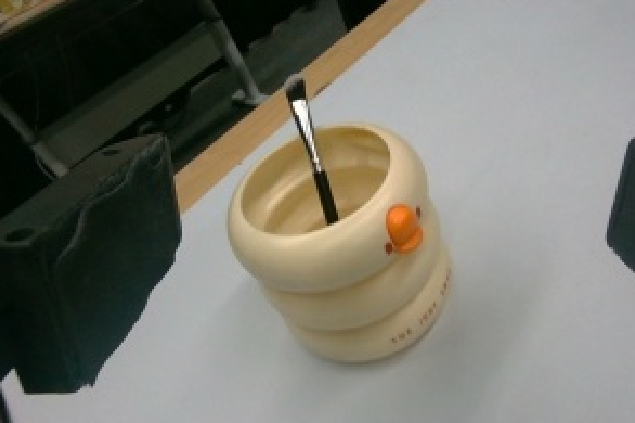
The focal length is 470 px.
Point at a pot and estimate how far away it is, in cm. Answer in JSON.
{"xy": [343, 241], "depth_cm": 19.7}
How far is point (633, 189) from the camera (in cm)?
8.4
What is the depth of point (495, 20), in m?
0.509
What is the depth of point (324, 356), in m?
0.264
